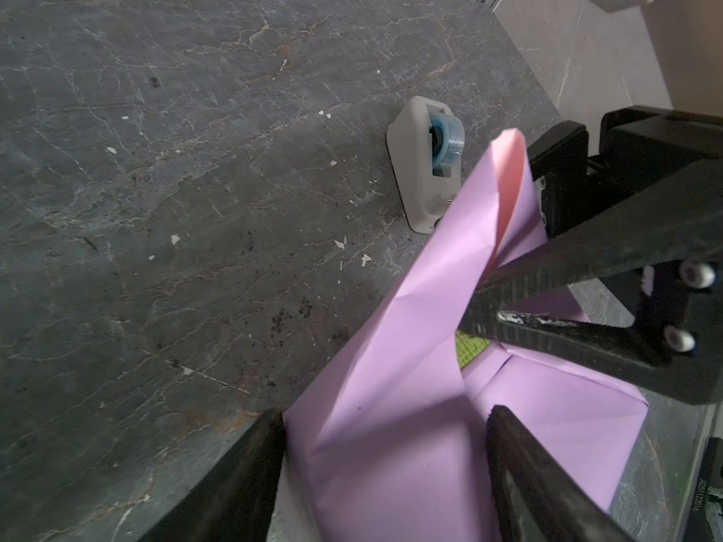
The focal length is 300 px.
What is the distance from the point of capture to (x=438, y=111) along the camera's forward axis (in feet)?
0.934

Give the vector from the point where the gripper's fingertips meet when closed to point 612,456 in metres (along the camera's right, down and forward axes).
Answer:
(0.093, 0.023, 0.020)

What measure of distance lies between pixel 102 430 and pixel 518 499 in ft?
0.630

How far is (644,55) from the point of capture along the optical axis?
1.427ft

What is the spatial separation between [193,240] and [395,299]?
0.180 metres

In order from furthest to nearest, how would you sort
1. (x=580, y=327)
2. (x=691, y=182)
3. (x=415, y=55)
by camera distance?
(x=415, y=55) → (x=580, y=327) → (x=691, y=182)

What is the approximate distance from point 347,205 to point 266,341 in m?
0.124

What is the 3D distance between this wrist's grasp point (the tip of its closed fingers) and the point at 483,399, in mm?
48

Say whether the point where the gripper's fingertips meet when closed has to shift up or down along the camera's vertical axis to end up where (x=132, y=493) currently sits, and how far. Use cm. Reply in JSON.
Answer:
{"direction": "down", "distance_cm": 5.4}

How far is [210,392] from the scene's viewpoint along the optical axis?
0.185 metres

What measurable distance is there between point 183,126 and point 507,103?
0.441 metres

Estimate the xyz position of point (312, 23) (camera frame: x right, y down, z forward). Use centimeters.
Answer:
(-5.2, -25.5, 32.6)

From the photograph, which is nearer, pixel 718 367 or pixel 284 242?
pixel 718 367

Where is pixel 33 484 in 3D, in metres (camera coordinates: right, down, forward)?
(-0.144, 0.088, 0.151)

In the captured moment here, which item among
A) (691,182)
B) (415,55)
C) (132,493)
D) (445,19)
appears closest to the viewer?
(691,182)

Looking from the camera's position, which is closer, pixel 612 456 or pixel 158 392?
pixel 612 456

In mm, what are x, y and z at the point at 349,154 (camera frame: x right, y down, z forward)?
(-10, -104, 284)

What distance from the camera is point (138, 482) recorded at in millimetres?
163

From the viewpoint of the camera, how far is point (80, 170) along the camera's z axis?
0.197 meters

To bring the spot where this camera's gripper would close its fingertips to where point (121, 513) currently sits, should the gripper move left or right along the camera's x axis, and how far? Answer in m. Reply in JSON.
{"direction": "left", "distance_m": 0.119}

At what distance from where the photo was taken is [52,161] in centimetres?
19.3

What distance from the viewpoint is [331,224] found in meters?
0.252

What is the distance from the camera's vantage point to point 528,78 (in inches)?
19.91

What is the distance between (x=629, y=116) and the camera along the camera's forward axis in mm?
122

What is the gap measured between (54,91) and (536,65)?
701 mm

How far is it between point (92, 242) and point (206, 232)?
57 millimetres

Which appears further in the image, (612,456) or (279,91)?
(279,91)
